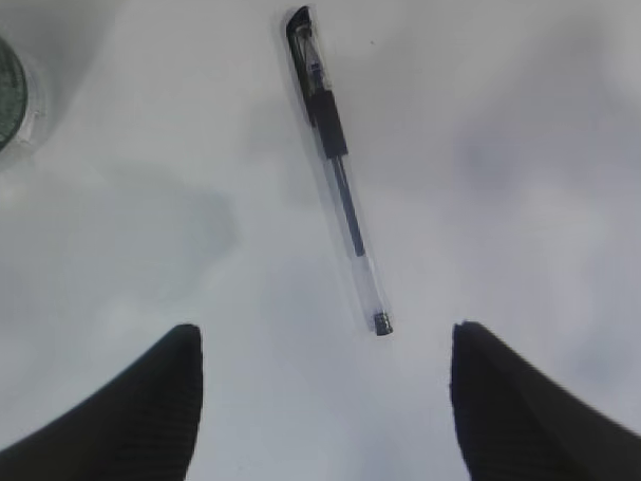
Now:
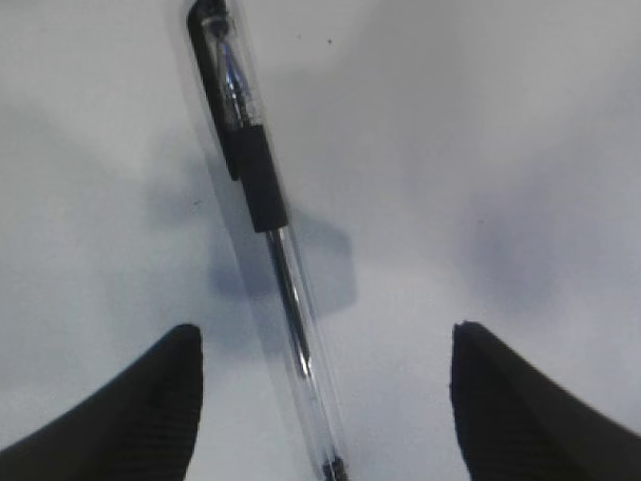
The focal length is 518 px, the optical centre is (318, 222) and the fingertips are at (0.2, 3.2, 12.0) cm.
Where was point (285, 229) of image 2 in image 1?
[345, 157]
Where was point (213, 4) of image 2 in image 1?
[303, 18]
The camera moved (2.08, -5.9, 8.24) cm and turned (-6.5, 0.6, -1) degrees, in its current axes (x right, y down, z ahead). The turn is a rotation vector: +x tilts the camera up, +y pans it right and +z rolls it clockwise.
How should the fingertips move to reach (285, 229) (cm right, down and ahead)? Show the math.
In image 1: (345, 157)
Lens distortion: small
With the camera's turn undone = (345, 157) rotated by (6.5, -0.6, 1) degrees = (342, 97)
Disparity in y = 97 - 229 = -132 px
Pixels from centre = 97 - 222 = -125 px
Depth = (focal length · move down - pixels from centre · move ahead) / disparity = (518 · (-5.9) - (-125) · 8.24) / (-132) = (-3056.2 - (-1030)) / (-132) = -2026.2 / (-132) = 15.3 cm
Right of the camera = (x - centre x) · depth / focal length = (285 - 318) · 15.3 / 518 = -1.0 cm
Down from the camera = (y - centre y) · depth / focal length = (229 - 222) · 15.3 / 518 = 0.2 cm
From the fingertips = (right, down, depth) - fingertips = (-1.0, 0.2, 15.3) - (0.2, 3.2, 12.0) = (-1.2, -3.0, 3.3) cm
Between the fingers? no
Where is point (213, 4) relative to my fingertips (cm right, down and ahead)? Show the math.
In image 1: (303, 18)
Lens distortion: small
With the camera's turn undone = (303, 18) rotated by (6.5, -0.6, 1) degrees = (301, -54)
Disparity in x = 301 - 213 = 88 px
Pixels from centre = 301 - 318 = -17 px
Depth = (focal length · move right - pixels from centre · move ahead) / disparity = (518 · 2.08 - (-17) · 8.24) / 88 = (1077.44 - (-140.08)) / 88 = 1217.52 / 88 = 13.8 cm
Right of the camera = (x - centre x) · depth / focal length = (213 - 318) · 13.8 / 518 = -2.8 cm
Down from the camera = (y - centre y) · depth / focal length = (4 - 222) · 13.8 / 518 = -5.8 cm
From the fingertips = (right, down, depth) - fingertips = (-2.8, -5.8, 13.8) - (0.2, 3.2, 12.0) = (-3.0, -9.0, 1.8) cm
Between the fingers? no
